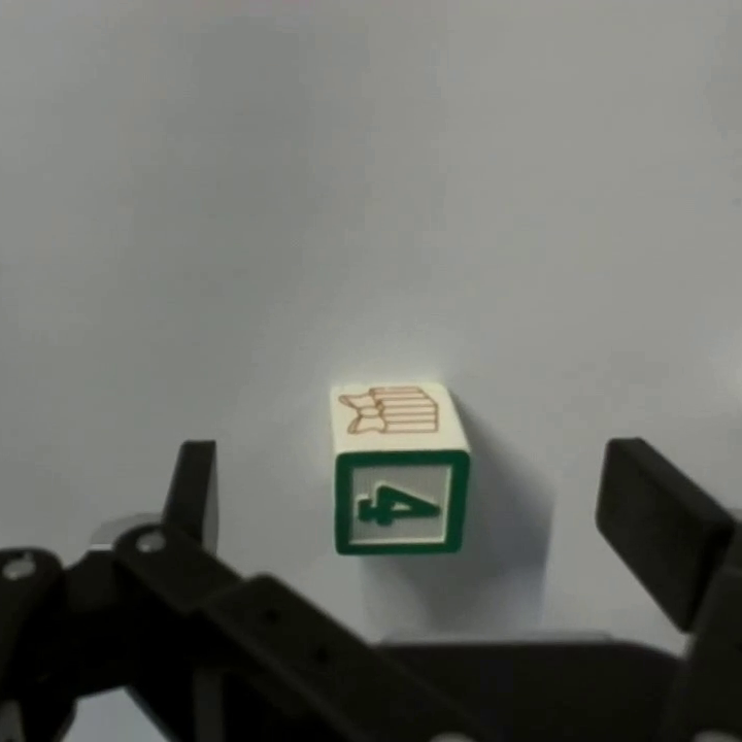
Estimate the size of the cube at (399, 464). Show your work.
Physical size ≈ 4.0 cm
Opposite edges: (398, 384), (402, 552)
Size in pixels = √((402 - 398)² + (552 - 384)²) = 168 px
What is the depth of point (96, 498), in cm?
21.0
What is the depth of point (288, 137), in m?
0.16
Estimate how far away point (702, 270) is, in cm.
17.1
